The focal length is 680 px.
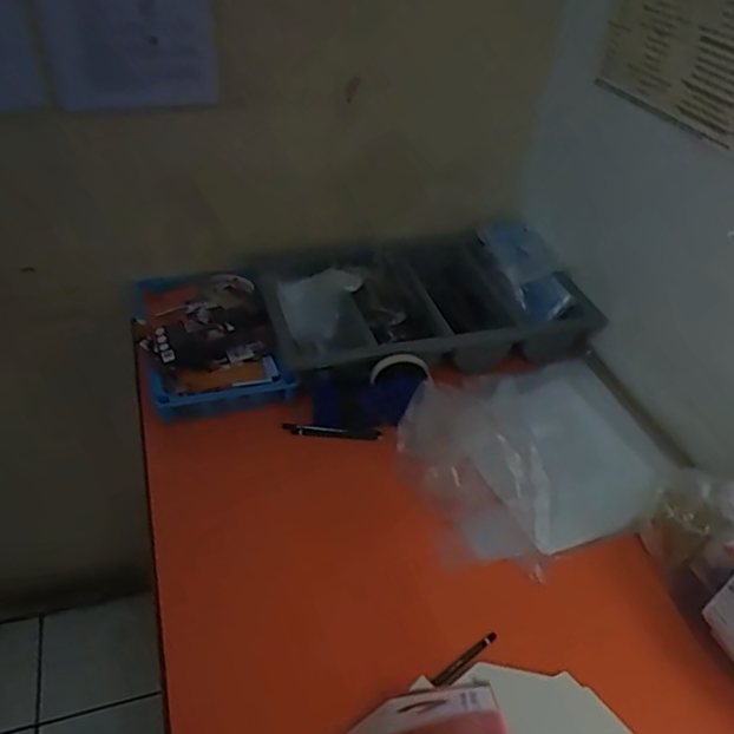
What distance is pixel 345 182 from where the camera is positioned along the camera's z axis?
3.643 ft

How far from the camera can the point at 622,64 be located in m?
1.000

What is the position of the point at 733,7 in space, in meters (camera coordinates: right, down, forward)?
(0.450, -0.441, 0.829)

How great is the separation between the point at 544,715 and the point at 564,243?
0.770 m

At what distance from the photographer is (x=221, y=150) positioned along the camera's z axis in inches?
43.18

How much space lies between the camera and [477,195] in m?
1.264

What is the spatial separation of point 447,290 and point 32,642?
1346mm

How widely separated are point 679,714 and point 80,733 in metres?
1.234

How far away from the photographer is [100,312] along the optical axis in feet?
3.659

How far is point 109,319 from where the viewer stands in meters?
1.128

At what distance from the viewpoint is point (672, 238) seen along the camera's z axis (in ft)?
3.103

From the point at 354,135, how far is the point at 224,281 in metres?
0.324

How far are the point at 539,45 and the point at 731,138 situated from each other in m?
0.355

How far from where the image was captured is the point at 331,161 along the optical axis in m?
1.082

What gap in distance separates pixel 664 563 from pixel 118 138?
0.937m

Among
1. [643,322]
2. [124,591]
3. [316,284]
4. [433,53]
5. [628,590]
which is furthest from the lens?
[124,591]

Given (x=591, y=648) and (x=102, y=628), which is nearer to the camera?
(x=591, y=648)

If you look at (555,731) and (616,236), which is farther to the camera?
(616,236)

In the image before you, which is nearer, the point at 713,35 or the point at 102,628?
the point at 713,35

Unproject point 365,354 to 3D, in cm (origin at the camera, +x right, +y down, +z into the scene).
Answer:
(-0.2, -1.7, 95.3)

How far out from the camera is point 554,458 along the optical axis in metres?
0.959

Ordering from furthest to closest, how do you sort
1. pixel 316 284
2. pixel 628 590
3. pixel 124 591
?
1. pixel 124 591
2. pixel 316 284
3. pixel 628 590

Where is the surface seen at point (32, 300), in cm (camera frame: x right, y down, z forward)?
(-53.8, -10.7, 108.7)
